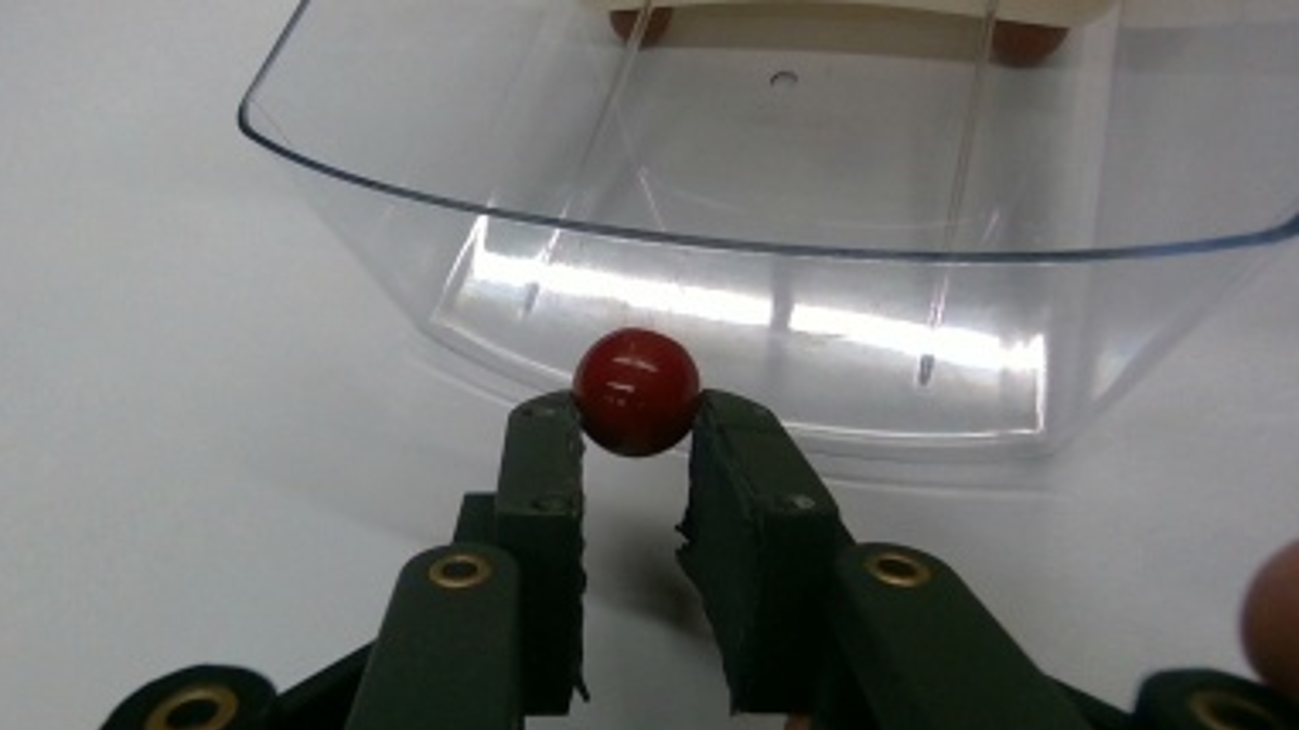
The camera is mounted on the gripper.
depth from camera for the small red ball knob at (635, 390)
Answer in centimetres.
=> The small red ball knob at (635, 390) sits about 8 centimetres away.
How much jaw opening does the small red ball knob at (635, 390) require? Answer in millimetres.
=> I'd estimate 15 millimetres.
